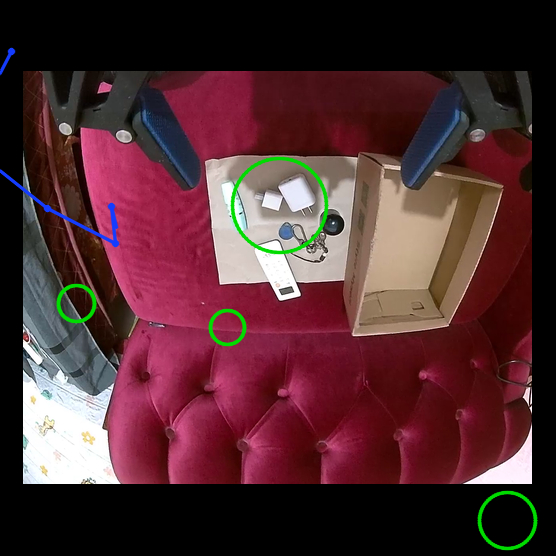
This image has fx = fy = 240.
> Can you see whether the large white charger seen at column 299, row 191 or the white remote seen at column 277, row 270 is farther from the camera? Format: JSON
{"value": "white remote"}
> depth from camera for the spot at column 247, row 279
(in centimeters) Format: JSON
{"value_cm": 48.0}
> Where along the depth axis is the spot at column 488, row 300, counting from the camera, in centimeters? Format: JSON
{"value_cm": 52.1}
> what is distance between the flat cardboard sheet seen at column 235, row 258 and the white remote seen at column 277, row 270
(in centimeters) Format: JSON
{"value_cm": 8.4}
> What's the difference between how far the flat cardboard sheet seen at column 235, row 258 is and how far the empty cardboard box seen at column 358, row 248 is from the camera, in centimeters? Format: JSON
{"value_cm": 8.9}
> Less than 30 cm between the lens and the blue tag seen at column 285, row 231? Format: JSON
{"value": false}
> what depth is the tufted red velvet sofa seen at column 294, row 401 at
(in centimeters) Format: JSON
{"value_cm": 50.3}
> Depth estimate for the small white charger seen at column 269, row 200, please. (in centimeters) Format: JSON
{"value_cm": 37.0}
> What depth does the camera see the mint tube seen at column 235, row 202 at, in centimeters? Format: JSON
{"value_cm": 38.1}
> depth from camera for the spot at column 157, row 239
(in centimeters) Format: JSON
{"value_cm": 44.7}
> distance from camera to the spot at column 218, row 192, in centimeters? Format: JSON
{"value_cm": 38.6}
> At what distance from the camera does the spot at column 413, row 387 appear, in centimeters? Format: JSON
{"value_cm": 49.4}
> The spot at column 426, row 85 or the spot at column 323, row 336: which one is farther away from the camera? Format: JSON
{"value": "spot at column 323, row 336"}
